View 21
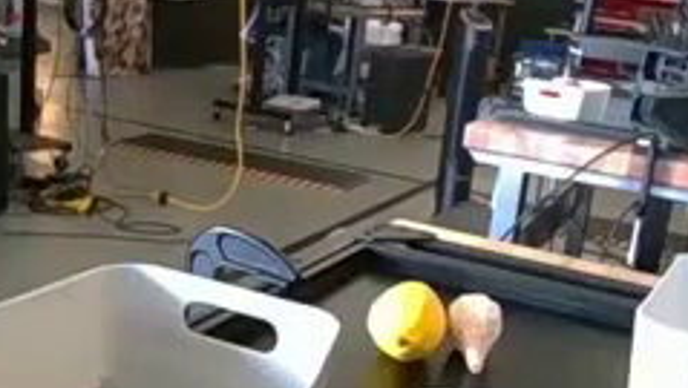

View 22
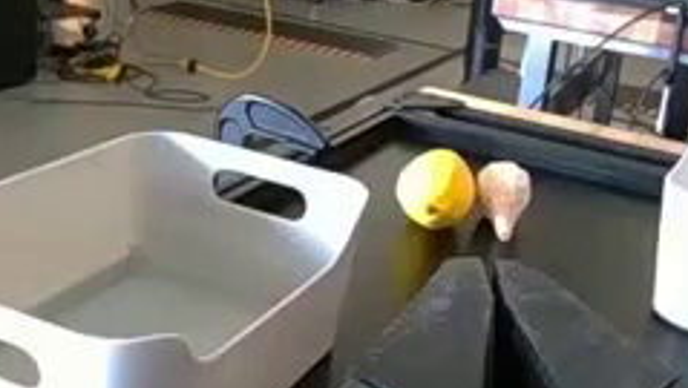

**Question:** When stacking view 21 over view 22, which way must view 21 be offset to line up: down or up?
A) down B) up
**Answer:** B) up

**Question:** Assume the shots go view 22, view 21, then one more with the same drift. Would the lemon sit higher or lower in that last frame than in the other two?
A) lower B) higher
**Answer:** A) lower

